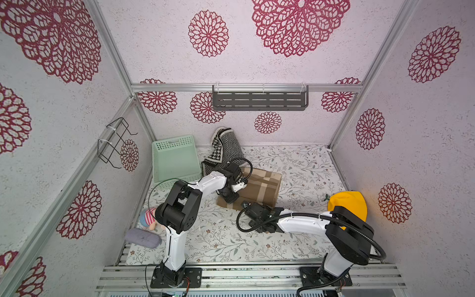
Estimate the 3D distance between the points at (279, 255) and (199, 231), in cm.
38.5
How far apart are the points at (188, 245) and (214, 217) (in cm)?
17.4
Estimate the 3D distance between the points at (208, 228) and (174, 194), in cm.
41.1
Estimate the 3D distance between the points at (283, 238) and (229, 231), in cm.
25.8
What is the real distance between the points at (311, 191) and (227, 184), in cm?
54.1
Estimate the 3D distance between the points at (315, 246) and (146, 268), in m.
0.726
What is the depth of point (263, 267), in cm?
78.7
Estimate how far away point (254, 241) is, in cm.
85.3
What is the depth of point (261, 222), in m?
0.703
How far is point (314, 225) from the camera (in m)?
0.517
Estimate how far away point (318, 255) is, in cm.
81.5
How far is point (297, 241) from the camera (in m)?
0.853
